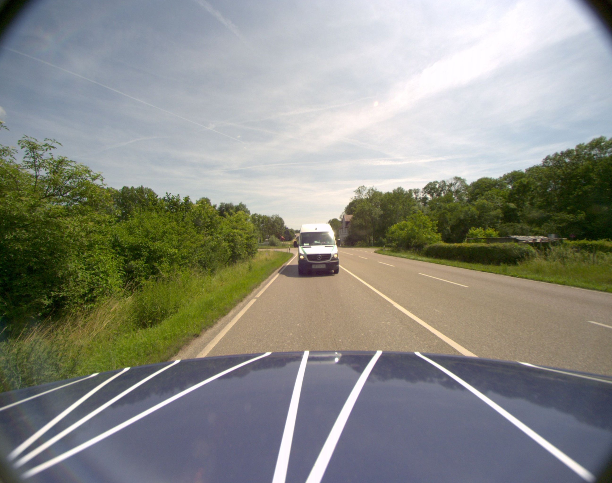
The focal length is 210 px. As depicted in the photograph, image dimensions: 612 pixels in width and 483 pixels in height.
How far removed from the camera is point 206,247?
1300 centimetres

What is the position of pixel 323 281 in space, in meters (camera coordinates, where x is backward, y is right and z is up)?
(-9.18, 0.68, -1.59)

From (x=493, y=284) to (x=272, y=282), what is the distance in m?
8.44

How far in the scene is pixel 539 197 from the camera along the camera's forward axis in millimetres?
41432

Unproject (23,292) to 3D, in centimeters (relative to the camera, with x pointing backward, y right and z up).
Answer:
(-391, -515, -88)

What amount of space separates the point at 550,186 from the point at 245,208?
73.2 m

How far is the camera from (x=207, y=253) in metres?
12.5

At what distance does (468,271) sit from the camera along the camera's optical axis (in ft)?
39.0

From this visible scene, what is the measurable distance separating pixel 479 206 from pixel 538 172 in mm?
11966

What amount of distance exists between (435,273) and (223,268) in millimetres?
11830

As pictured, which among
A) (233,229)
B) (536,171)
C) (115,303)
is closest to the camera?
(115,303)

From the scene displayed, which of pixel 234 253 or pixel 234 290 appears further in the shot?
pixel 234 253

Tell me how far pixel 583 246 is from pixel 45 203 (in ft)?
130

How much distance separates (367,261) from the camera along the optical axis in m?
17.4

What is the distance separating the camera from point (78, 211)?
4.36m

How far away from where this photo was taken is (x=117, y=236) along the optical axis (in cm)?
668

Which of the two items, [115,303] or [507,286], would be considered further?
[507,286]

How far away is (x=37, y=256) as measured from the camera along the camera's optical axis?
3.88 meters

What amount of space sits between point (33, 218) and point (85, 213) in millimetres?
809

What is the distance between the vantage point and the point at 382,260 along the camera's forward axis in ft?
61.2

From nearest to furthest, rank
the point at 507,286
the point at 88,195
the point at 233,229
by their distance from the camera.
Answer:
the point at 88,195, the point at 507,286, the point at 233,229

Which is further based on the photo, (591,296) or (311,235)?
(311,235)

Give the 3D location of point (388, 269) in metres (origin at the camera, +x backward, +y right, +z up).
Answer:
(-12.31, 4.64, -1.45)
